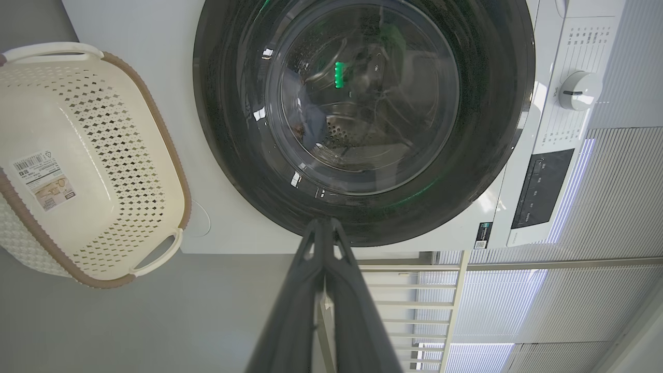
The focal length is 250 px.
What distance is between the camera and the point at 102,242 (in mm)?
384

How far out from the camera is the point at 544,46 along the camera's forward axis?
0.307 metres

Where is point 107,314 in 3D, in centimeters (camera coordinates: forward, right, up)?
(41.6, -38.1, -22.6)

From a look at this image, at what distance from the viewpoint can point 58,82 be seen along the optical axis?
315 mm

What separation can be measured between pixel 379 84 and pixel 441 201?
20.5 cm

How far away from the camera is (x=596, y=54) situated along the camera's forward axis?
30.9cm

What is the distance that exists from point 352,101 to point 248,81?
0.524 ft

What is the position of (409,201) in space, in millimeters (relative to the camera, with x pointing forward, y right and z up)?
(409, 128, -31)

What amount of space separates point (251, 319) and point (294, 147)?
0.800m

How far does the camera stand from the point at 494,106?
326 mm

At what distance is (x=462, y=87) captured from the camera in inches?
13.38

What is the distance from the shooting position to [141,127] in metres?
0.395

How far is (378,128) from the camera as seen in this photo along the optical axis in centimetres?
41.0

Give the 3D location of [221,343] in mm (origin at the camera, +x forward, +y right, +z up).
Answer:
(746, -325, -484)

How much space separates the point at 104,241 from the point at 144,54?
0.971ft

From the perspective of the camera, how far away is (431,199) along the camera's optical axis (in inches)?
15.64

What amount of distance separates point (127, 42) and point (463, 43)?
0.473 metres

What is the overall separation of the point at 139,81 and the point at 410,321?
1.972 meters
